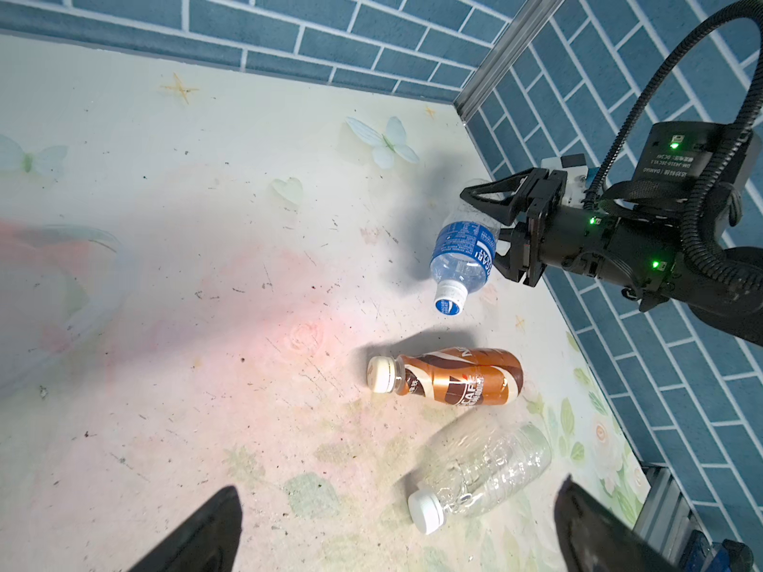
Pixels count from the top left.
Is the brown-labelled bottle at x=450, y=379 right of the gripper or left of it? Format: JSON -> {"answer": "right"}
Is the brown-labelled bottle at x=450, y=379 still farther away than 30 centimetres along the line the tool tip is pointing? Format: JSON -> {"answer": false}
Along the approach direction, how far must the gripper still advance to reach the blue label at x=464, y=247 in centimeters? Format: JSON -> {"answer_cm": 25}
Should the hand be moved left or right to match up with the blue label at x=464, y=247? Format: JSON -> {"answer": "right"}
